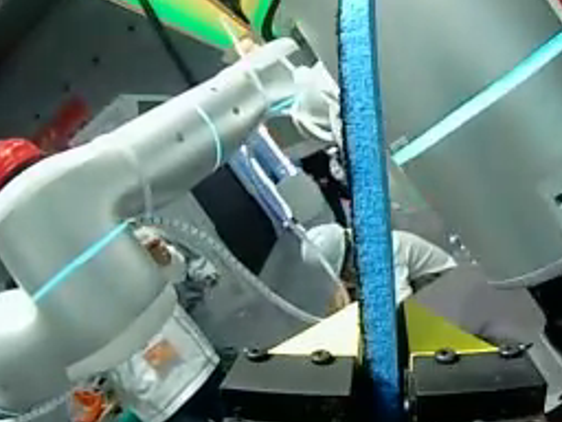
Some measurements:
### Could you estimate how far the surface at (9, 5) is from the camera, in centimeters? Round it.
It's roughly 594 centimeters from the lens.

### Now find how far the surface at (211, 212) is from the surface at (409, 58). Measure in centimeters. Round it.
Around 586 centimeters, point to point.

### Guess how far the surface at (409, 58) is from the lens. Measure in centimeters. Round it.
16 centimeters from the camera.

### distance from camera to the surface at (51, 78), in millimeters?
The surface at (51, 78) sits about 6986 millimeters away.

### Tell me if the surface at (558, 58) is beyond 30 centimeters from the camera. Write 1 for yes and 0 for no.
0

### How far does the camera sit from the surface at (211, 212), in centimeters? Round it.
The depth is 595 centimeters.

